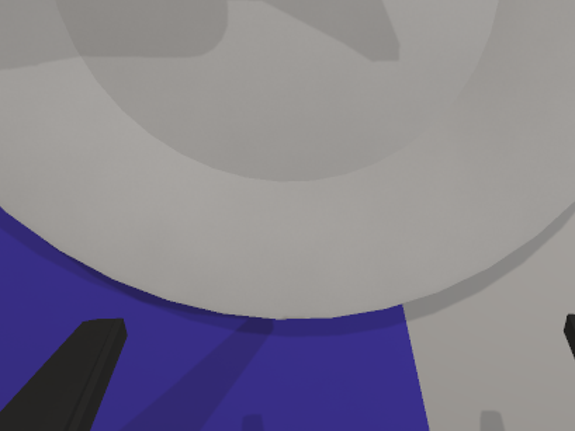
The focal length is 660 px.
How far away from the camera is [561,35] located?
176 mm

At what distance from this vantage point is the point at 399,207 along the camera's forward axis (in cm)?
21.0

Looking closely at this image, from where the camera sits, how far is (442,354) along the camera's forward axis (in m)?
0.253

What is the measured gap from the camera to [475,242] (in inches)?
8.13

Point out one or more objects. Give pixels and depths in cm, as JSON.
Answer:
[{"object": "plate", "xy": [279, 58], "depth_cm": 19.5}]

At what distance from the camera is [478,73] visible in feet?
0.624

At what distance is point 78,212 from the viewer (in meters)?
0.216

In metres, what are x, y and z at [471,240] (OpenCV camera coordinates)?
(0.059, 0.008, 0.207)

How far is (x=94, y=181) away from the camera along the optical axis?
213mm

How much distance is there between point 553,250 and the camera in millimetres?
224

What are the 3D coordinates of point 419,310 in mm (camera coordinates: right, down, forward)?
(49, 36, 243)
